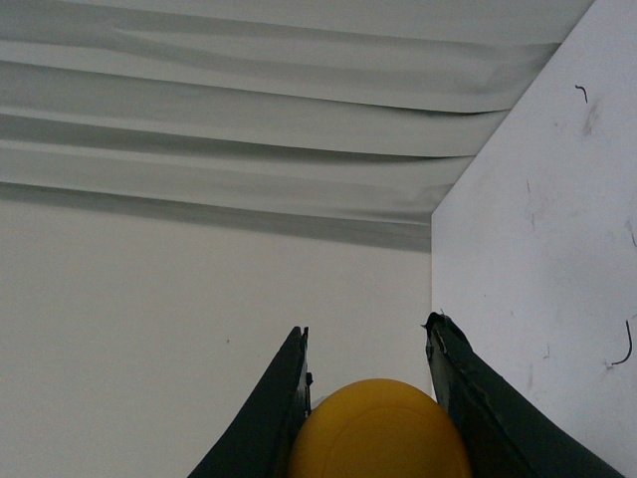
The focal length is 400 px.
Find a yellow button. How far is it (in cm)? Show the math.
Location: (376, 428)
Opposite edges: (302, 428), (455, 428)
Size in the image = 455 - 302 = 153 px
Actual size ≈ 3.0 cm
Depth = focal length · actual size / size in the image = 400 · 3.0 / 153 = 7.8 cm
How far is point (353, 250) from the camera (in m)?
0.89
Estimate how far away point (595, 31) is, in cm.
40.6
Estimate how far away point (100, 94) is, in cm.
53.3
